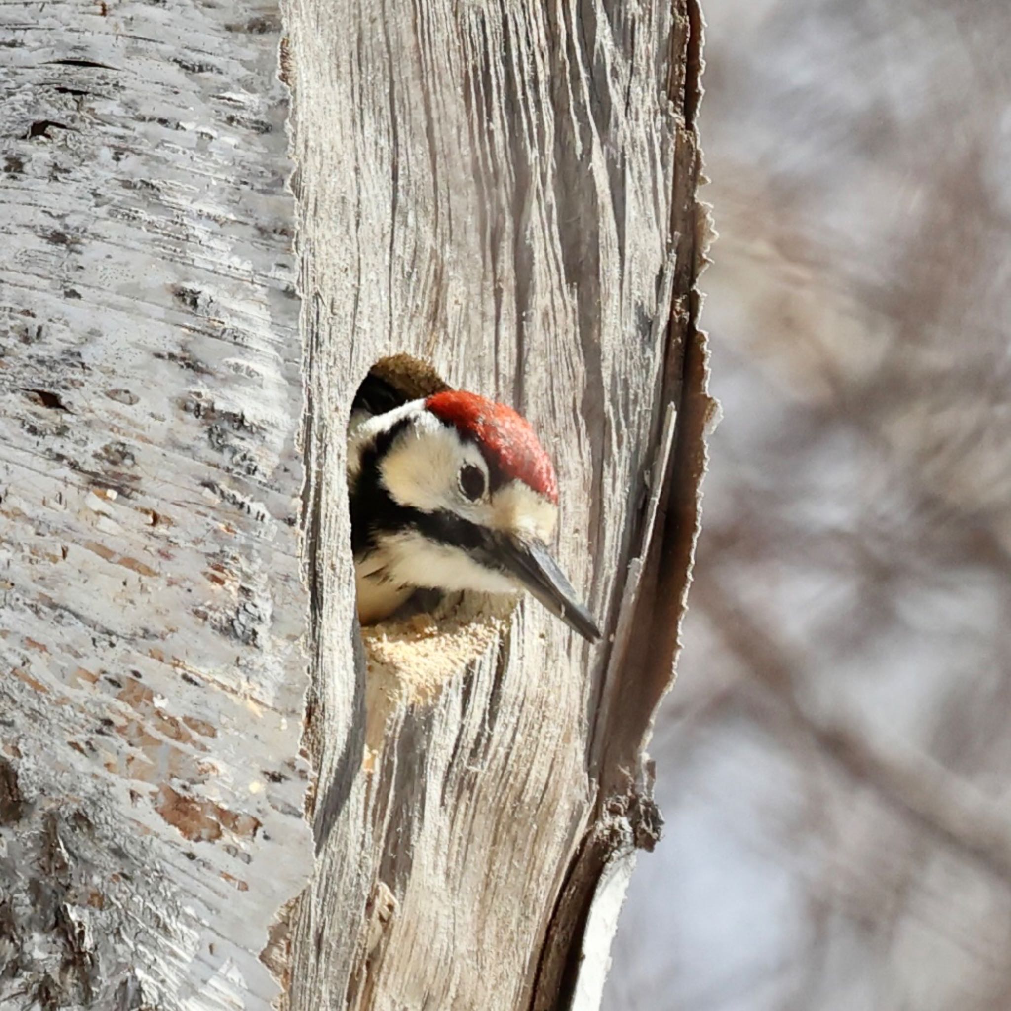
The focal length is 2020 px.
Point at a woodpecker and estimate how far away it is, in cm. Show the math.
Location: (451, 501)
Endpoints: (352, 407), (595, 641)
Size in pixels = √((595 − 352)² + (641 − 407)²) = 337 px
True size ≈ 6.3 cm
Distance = focal length × true size / size in pixels = 2020 × 6.3 / 337 = 37.8 cm
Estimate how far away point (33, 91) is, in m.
0.311
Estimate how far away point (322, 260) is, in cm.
31.8
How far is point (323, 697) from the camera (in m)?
0.302
